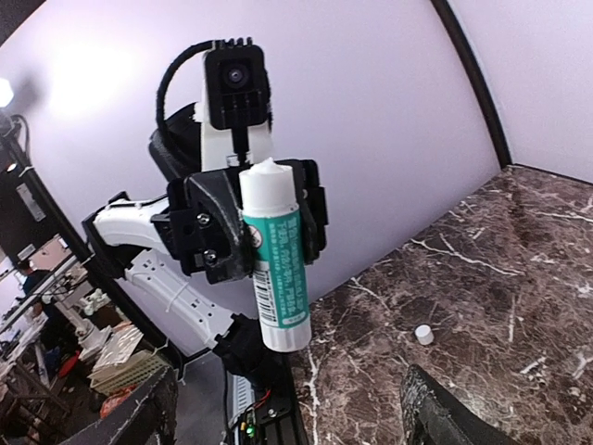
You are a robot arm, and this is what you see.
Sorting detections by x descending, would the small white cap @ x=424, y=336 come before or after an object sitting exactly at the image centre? before
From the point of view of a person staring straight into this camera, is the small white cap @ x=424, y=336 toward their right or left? left
